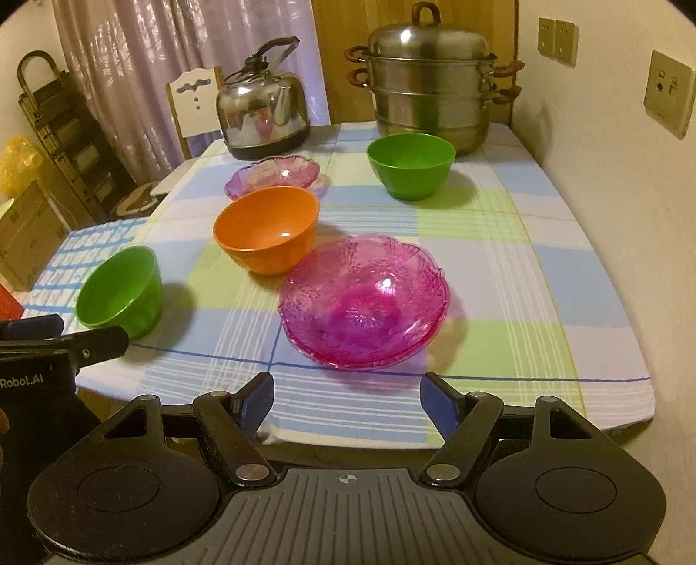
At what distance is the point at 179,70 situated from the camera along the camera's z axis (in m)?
1.285

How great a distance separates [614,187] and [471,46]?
1.151 feet

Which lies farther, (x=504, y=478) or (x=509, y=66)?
(x=509, y=66)

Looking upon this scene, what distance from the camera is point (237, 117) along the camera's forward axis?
62.8 cm

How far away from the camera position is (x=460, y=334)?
34.4 cm

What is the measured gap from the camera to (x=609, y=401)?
25.5 cm

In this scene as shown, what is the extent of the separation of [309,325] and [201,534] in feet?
1.034

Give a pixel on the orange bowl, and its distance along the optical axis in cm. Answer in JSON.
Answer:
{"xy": [266, 233], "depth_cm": 47.8}

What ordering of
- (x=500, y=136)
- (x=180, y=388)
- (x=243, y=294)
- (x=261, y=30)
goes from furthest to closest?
(x=261, y=30), (x=500, y=136), (x=243, y=294), (x=180, y=388)

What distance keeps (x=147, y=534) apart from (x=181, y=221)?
25.29 inches

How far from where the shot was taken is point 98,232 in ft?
3.821

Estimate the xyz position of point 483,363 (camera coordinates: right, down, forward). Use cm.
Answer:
(14.3, 6.6, 31.6)

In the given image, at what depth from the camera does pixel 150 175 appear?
1.891 meters

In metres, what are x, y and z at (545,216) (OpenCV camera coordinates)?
(0.332, -0.141, 0.459)

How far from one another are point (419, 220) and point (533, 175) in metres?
0.301

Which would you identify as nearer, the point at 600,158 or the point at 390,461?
the point at 390,461

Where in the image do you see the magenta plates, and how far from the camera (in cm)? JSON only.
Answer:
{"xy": [364, 300], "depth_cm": 38.0}

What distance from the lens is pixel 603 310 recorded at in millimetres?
329

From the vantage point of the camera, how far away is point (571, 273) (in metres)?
0.376
